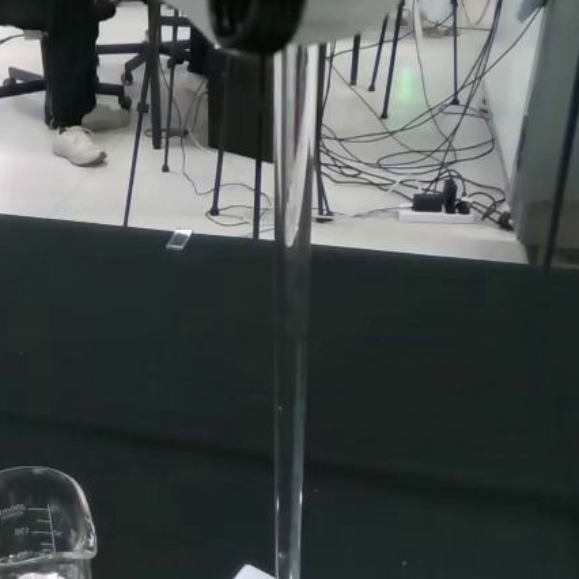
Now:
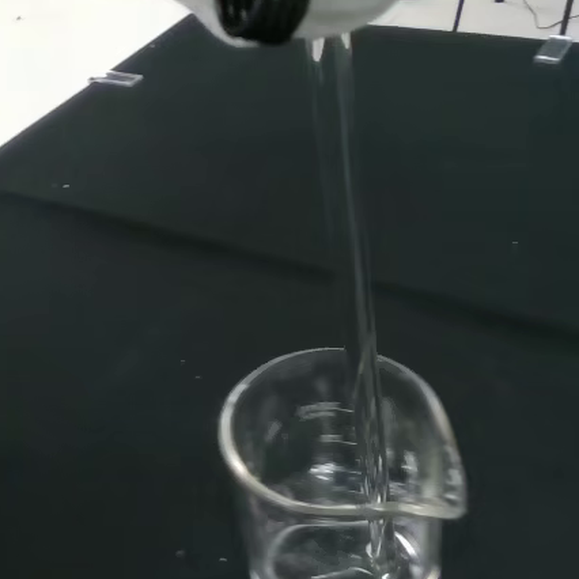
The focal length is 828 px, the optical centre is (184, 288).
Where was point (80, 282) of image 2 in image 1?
out of view
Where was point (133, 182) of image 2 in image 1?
out of view
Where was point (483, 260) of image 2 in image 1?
[130, 398]
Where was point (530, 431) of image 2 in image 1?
[159, 512]
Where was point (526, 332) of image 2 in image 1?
[158, 446]
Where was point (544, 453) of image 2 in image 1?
[168, 525]
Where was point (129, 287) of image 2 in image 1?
out of view
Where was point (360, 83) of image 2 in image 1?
[41, 266]
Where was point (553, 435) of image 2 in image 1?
[174, 513]
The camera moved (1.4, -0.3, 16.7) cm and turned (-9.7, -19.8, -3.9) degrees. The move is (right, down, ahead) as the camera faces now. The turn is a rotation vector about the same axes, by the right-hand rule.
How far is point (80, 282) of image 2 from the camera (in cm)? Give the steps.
Same point in image 1: out of view, so can't triangulate
Depth by eye ~ 49.9 cm
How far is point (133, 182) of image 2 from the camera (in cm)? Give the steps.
Same point in image 1: out of view, so can't triangulate
Depth by eye ~ 58.3 cm
